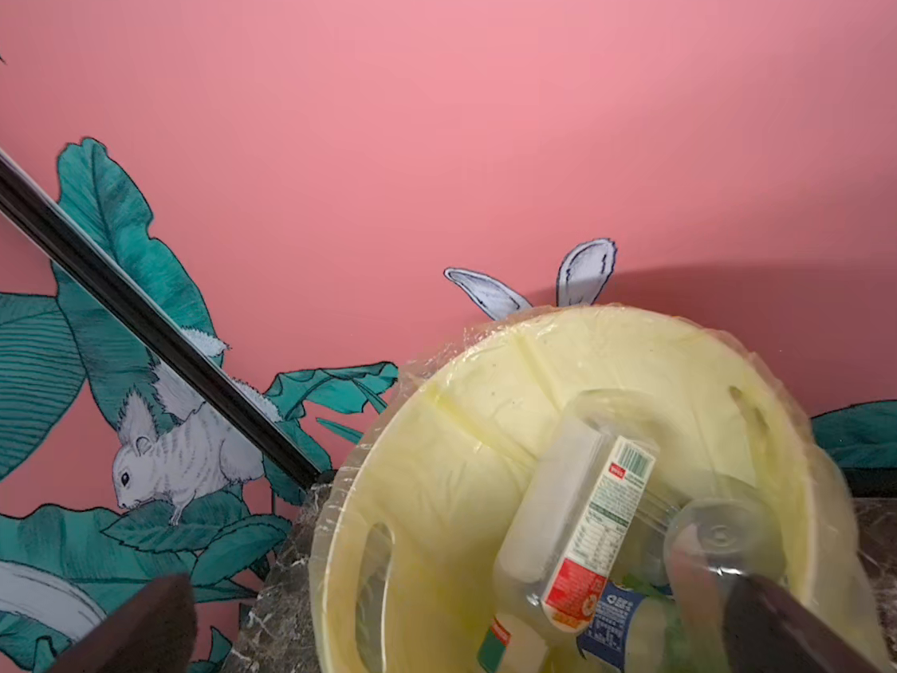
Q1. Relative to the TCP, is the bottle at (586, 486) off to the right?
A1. yes

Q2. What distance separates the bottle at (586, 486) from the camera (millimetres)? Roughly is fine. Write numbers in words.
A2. three hundred sixty-four millimetres

